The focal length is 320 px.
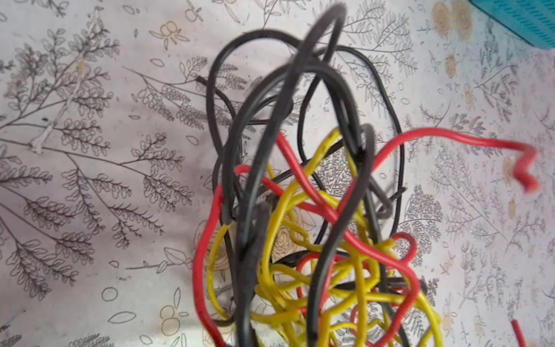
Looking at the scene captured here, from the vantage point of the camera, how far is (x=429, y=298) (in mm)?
279

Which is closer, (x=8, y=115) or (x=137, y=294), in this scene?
(x=8, y=115)

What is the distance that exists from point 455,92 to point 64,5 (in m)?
0.318

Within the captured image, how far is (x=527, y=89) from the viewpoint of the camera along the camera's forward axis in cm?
44.1

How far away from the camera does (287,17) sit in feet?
0.649

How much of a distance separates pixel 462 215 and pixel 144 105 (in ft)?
0.972

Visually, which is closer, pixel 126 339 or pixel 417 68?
pixel 126 339

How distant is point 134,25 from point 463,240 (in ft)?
1.036

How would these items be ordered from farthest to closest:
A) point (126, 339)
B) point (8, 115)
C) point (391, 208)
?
point (391, 208) → point (126, 339) → point (8, 115)

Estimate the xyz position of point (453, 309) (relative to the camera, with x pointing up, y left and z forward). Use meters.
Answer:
(-0.111, -0.148, 0.303)

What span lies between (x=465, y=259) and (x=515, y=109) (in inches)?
7.57

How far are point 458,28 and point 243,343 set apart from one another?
349mm

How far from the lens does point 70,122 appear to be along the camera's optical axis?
11.8cm

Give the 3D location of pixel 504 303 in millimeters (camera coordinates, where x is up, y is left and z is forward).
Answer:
(-127, -229, 371)

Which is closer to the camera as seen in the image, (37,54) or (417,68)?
(37,54)

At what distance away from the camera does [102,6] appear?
129 millimetres

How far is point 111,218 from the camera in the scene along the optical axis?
0.126 metres

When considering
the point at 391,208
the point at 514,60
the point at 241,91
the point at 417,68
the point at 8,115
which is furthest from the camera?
the point at 514,60

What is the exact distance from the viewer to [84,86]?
0.122 meters

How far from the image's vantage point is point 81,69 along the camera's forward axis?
122mm

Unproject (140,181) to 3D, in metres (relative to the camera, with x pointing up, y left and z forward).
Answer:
(-0.004, 0.062, 0.135)

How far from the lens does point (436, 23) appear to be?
12.22 inches

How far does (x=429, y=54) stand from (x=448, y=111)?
0.168ft
